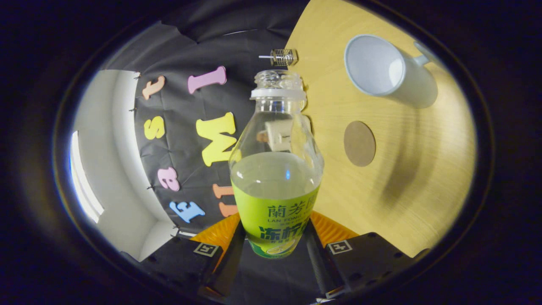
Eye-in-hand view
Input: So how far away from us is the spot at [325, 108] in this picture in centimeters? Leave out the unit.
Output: 41.9
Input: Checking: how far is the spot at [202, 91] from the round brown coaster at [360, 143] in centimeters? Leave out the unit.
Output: 89.4
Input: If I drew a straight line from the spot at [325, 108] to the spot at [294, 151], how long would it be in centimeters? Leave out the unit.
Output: 42.4
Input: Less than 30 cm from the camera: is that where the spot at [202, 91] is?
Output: nope
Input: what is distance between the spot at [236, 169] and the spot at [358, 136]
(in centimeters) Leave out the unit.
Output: 30.7
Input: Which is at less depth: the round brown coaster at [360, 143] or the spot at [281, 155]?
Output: spot at [281, 155]
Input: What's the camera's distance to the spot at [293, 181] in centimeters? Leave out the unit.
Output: 6.9
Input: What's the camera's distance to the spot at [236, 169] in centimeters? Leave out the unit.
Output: 7.4
